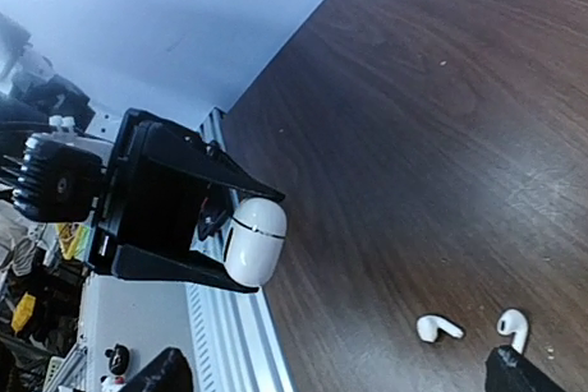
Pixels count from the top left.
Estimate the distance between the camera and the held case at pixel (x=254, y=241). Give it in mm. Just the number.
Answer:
196
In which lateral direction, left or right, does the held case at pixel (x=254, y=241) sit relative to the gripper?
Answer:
left
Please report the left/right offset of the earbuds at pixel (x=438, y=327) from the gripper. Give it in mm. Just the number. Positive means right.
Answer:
70
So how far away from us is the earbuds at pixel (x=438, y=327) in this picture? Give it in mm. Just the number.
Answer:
267
